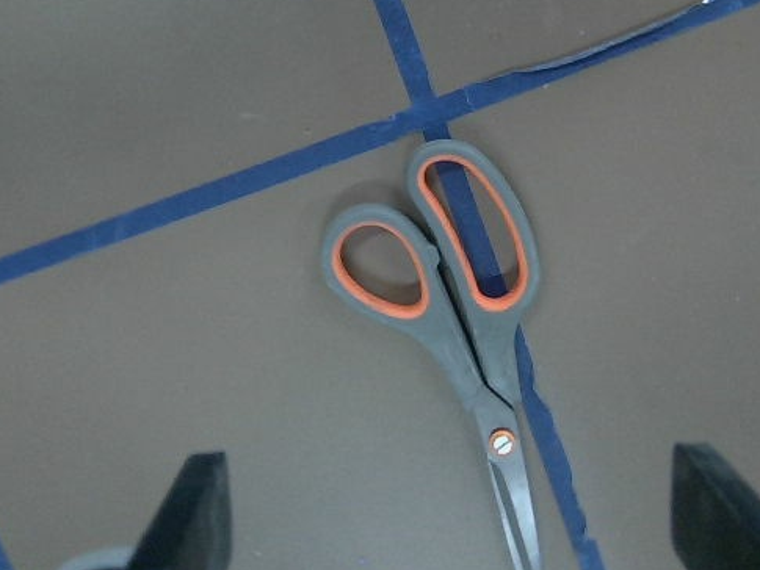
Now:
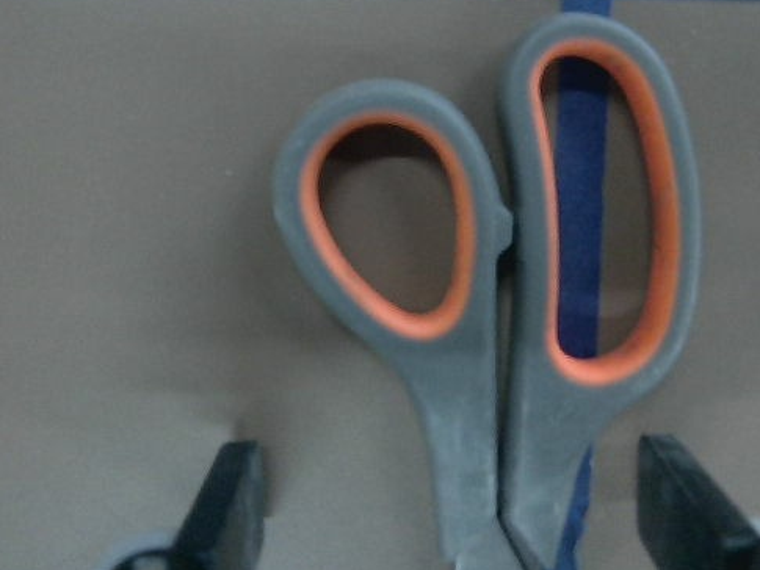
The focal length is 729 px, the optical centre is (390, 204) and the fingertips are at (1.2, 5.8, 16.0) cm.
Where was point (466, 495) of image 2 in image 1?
[465, 380]
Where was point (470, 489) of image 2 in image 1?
[465, 376]
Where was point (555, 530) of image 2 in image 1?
[514, 382]
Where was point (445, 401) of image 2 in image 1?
[436, 340]
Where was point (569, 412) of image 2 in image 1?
[497, 325]
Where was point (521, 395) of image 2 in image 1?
[471, 326]
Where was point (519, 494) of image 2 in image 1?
[491, 371]
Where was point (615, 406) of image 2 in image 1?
[517, 315]
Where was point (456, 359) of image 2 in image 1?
[435, 319]
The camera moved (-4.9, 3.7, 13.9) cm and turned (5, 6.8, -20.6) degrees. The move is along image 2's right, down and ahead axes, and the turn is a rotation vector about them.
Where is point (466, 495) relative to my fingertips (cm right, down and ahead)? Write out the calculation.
Same point in image 1: (465, 380)
Lens distortion: small
With the camera's turn undone = (465, 380) rotated by (-5, -6.8, 20.6) degrees = (301, 448)
Parallax in x = 301 - 466 = -165 px
Pixels from centre = 301 - 390 = -89 px
Depth = (focal length * move right - pixels from centre * move ahead) / parallax = (729 * (-4.9) - (-89) * 13.9) / (-165) = (-3572.1 - (-1237.1)) / (-165) = -2335 / (-165) = 14.2 cm
Right of the camera = (x - centre x) * depth / focal length = (466 - 390) * 14.2 / 729 = 1.5 cm
Down from the camera = (y - centre y) * depth / focal length = (495 - 204) * 14.2 / 729 = 5.7 cm
From the fingertips = (right, down, depth) - fingertips = (1.5, 5.7, 14.2) - (1.2, 5.8, 16.0) = (0.3, -0.1, -1.8) cm
Would closing now pinch that exact spot? yes
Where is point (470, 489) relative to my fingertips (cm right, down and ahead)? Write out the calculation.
Same point in image 1: (465, 376)
Lens distortion: small
With the camera's turn undone = (465, 376) rotated by (-5, -6.8, 20.6) degrees = (302, 444)
Parallax in x = 302 - 470 = -168 px
Pixels from centre = 302 - 390 = -88 px
Depth = (focal length * move right - pixels from centre * move ahead) / parallax = (729 * (-4.9) - (-88) * 13.9) / (-168) = (-3572.1 - (-1223.2)) / (-168) = -2348.9 / (-168) = 14.0 cm
Right of the camera = (x - centre x) * depth / focal length = (470 - 390) * 14.0 / 729 = 1.5 cm
Down from the camera = (y - centre y) * depth / focal length = (489 - 204) * 14.0 / 729 = 5.5 cm
From the fingertips = (right, down, depth) - fingertips = (1.5, 5.5, 14.0) - (1.2, 5.8, 16.0) = (0.3, -0.3, -2.0) cm
Would closing now pinch that exact spot? yes
